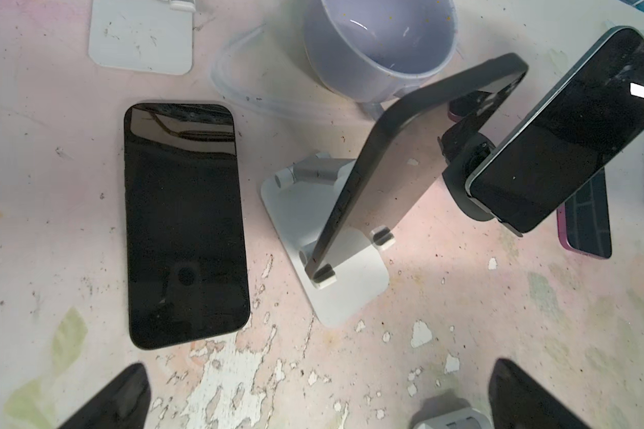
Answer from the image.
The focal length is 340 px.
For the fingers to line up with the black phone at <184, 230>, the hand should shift eighty-five millimetres left.
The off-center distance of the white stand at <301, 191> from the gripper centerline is nine millimetres left.
